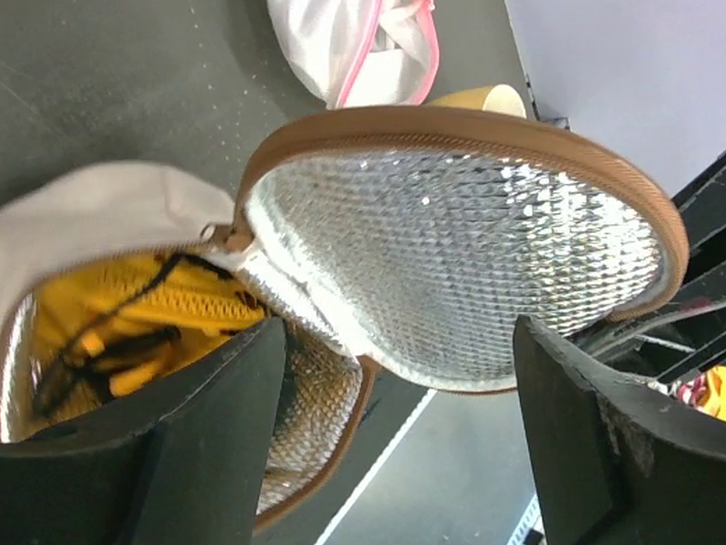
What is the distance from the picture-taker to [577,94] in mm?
739

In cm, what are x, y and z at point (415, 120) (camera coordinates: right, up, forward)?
(1.4, 3.8, 13.7)

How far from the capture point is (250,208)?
0.612ft

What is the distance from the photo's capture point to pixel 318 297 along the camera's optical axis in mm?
221

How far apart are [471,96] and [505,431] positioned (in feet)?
1.598

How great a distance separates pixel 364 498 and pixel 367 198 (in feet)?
1.637

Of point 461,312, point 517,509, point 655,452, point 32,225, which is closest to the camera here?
point 655,452

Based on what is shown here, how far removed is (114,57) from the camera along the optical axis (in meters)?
0.369

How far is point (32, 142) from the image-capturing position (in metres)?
0.344

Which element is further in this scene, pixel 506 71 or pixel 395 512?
pixel 506 71

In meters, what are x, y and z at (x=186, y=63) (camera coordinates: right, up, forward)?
(-0.130, 0.154, 0.402)

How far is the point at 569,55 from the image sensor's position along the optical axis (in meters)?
0.711

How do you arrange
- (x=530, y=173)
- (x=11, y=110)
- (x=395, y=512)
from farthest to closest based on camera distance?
(x=395, y=512), (x=11, y=110), (x=530, y=173)

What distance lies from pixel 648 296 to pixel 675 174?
65.8 centimetres

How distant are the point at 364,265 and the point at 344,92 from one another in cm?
27.3

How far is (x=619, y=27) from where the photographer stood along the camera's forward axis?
0.647m

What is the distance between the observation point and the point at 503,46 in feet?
2.211

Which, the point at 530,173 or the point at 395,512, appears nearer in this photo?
the point at 530,173

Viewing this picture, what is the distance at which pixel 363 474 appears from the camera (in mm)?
581

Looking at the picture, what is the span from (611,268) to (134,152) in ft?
1.099

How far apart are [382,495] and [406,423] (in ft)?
0.271

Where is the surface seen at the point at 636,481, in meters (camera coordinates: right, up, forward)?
(0.036, -0.028, 0.070)

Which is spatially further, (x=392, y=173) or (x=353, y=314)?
(x=353, y=314)
